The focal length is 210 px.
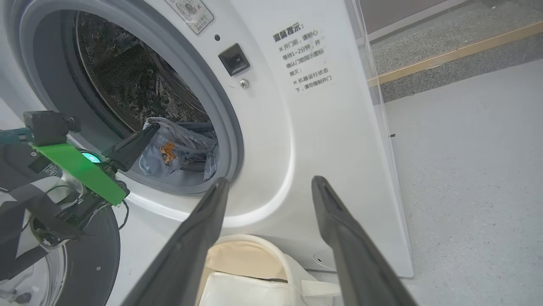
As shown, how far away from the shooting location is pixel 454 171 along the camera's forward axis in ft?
1.600

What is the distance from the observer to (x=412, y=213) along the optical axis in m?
0.465

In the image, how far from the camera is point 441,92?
68.5 cm

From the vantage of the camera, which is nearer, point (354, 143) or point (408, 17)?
point (354, 143)

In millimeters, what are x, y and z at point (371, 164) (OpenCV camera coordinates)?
(100, 11, 208)

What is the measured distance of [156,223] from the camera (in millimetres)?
527

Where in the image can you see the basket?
(254, 244)

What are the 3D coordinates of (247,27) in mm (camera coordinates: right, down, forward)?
(-17, -94, 155)

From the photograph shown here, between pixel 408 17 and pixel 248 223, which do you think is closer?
pixel 248 223

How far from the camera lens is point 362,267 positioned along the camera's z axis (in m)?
0.062

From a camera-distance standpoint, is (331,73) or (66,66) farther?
(66,66)

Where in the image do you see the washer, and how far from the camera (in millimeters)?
[305,136], 204 millimeters

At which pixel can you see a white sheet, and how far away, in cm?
[246,293], 44.1 cm

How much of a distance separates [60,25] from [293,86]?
344 millimetres

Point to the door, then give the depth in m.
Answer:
[100, 255], 0.406 m

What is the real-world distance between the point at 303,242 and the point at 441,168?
1.329ft

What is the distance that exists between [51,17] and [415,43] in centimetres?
98.1

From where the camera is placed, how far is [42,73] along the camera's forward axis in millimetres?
280

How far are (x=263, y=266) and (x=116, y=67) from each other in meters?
0.570

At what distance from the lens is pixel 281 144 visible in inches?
9.52

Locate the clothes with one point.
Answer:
(178,150)

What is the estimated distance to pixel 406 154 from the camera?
58.1cm
